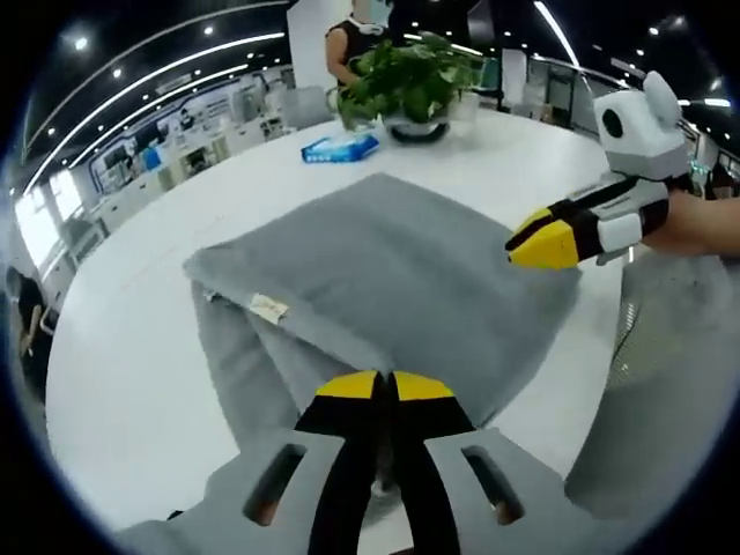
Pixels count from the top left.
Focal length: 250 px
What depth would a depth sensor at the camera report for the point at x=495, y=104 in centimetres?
146.0
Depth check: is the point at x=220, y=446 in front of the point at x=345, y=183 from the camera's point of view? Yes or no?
yes
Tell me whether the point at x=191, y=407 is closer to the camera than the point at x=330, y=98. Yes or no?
yes
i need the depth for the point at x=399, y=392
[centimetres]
9.1
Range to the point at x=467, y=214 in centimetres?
30.4
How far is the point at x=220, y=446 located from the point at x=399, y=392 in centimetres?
15.8
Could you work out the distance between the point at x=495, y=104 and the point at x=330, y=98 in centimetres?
164.7
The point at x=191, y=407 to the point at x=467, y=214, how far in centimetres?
37.9
